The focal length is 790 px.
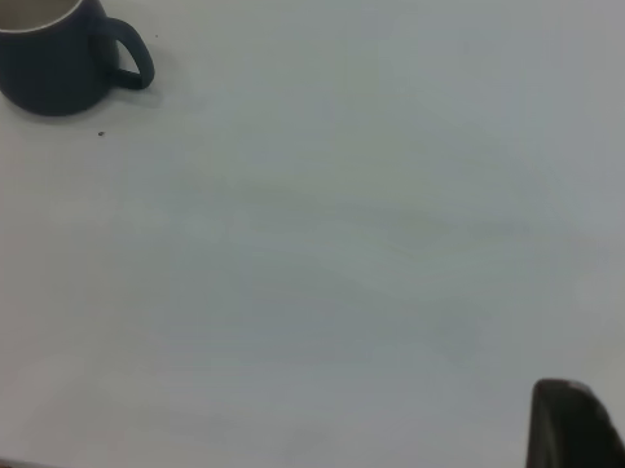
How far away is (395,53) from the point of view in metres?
0.610

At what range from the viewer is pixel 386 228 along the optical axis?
531 mm

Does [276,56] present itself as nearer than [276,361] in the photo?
No

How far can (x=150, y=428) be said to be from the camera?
468 millimetres

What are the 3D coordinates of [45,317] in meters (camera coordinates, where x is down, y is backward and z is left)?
(0.053, -0.505, 0.168)

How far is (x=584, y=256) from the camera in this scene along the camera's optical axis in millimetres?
517

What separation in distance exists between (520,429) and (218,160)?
0.890 ft

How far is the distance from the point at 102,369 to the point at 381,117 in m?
0.263

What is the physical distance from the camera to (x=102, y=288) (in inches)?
20.23

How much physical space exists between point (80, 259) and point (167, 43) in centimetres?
19.5

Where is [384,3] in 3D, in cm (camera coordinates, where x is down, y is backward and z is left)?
(-18.8, -63.6, -5.9)

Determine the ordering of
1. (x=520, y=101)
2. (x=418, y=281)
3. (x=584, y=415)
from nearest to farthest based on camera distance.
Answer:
(x=584, y=415) < (x=418, y=281) < (x=520, y=101)

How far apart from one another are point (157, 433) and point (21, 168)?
0.222m

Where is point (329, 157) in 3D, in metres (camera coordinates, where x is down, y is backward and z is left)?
(-0.055, -0.562, -0.012)

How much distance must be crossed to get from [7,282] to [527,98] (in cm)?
38.7

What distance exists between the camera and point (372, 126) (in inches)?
22.64

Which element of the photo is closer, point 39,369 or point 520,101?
point 39,369

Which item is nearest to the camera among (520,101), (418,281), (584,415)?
(584,415)

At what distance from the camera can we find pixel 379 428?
46.3 cm

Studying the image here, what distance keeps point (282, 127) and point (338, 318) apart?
158mm

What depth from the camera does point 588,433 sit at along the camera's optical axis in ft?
0.341

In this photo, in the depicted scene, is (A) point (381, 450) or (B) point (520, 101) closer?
(A) point (381, 450)

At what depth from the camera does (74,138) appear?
575mm
